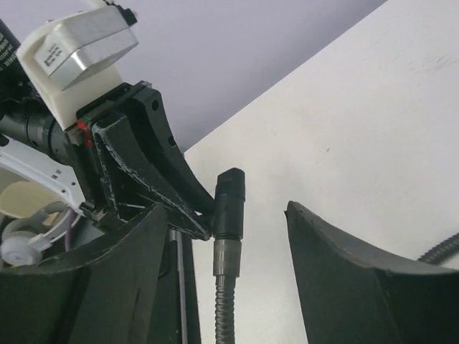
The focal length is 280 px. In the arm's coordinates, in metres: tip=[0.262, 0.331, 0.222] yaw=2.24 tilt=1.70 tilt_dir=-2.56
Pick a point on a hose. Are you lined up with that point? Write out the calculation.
Hose: pixel (447, 249)
Going straight down, the gripper lands at: (351, 329)
Error right in the image ≈ 0.106 m
Error up in the image ≈ 0.047 m
Image right, in the arm's axes = (cos(yaw), sin(yaw)) = (cos(2.24), sin(2.24)) = (-0.620, 0.784)
Image up, in the arm's axes = (-sin(yaw), cos(yaw)) = (-0.784, -0.620)
Move = error right × image right + error up × image up = 0.106 × (-0.620, 0.784) + 0.047 × (-0.784, -0.620) = (-0.103, 0.054) m
Goal = tip + move = (0.262, 0.331) + (-0.103, 0.054) = (0.159, 0.385) m
Length of the move = √((-0.103)² + 0.054²) = 0.116 m
Lined up (within 0.02 m)? 0.116 ≥ 0.02, so no
